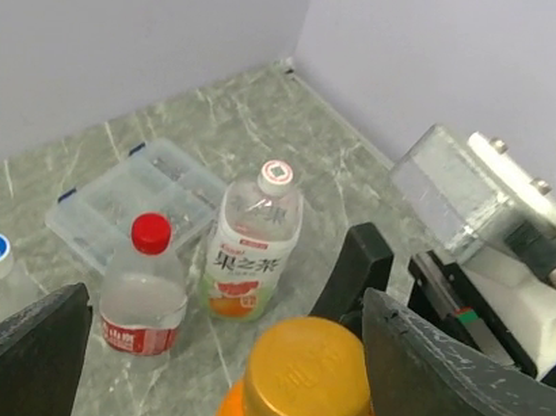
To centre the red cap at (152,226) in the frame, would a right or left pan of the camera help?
Left
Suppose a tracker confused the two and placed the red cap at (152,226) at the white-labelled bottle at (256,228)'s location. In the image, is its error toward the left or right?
Right
